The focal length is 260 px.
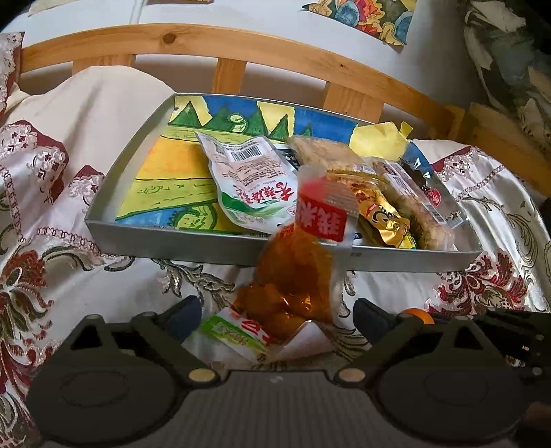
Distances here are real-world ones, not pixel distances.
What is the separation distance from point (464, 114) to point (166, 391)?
0.655 m

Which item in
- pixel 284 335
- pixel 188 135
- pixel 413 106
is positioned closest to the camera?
pixel 284 335

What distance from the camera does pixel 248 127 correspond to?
12.35 inches

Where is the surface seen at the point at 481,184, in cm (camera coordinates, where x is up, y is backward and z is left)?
(8.4, -29.4, -31.5)

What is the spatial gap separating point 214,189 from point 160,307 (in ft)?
0.408

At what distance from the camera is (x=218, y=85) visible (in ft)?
1.123

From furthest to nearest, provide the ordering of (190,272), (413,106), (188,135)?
(413,106) > (188,135) > (190,272)

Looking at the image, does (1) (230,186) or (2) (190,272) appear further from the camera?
(1) (230,186)

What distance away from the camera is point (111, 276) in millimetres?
146

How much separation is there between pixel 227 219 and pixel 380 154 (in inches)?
10.27

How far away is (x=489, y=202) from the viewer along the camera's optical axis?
0.265 metres

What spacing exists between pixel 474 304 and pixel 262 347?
19.5 cm

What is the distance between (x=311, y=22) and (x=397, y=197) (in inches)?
15.02

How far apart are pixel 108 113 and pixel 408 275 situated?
0.373 metres

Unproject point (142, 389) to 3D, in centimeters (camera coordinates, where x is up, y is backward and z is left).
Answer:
(-3.7, -4.9, 3.3)

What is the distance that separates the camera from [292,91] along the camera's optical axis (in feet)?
1.261

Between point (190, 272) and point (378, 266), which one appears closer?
point (190, 272)

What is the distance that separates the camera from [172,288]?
153 millimetres

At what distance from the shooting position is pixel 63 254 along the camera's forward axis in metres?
0.129

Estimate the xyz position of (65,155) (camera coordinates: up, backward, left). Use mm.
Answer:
(81, -174, 205)

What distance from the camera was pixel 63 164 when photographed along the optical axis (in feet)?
0.564

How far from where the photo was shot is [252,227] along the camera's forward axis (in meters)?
0.189

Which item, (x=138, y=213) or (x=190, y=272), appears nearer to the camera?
(x=190, y=272)
